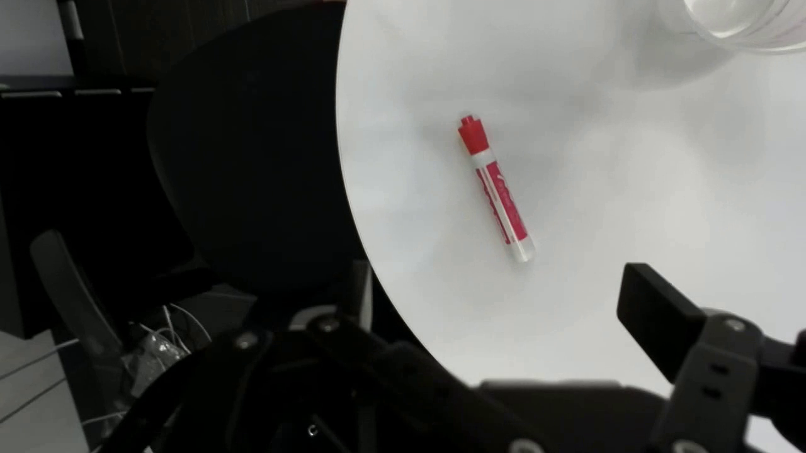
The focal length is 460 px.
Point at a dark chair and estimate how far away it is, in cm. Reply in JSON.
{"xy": [252, 158], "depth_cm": 71.9}
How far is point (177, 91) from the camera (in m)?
0.727
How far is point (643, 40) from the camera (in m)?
0.310
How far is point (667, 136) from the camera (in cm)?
32.1
